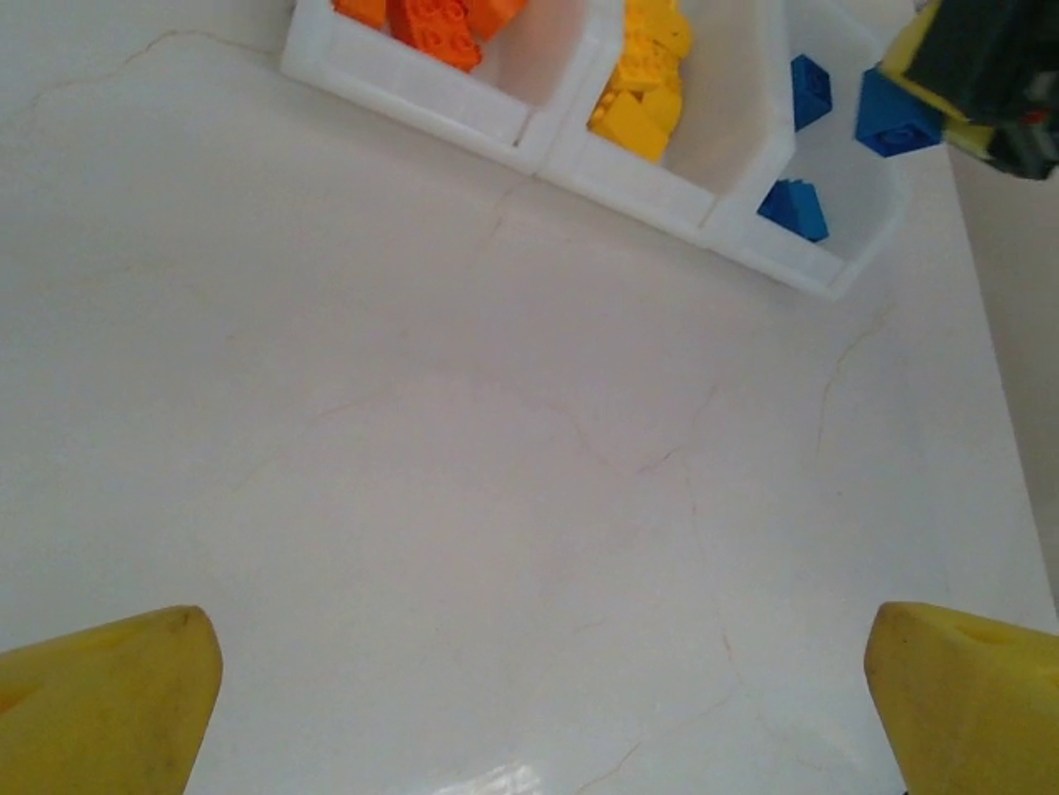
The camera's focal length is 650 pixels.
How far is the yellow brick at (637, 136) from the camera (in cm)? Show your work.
Real span ≈ 3.9 cm
Edges: (607, 108), (659, 157)
Span in the image = √((659 - 607)² + (157 - 108)²) = 71 px
Distance = focal length × real span / span in the image = 650 × 3.9 / 71 = 35.7 cm
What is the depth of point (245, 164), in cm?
26.7
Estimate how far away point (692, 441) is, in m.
0.374
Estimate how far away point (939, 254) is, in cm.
60.5
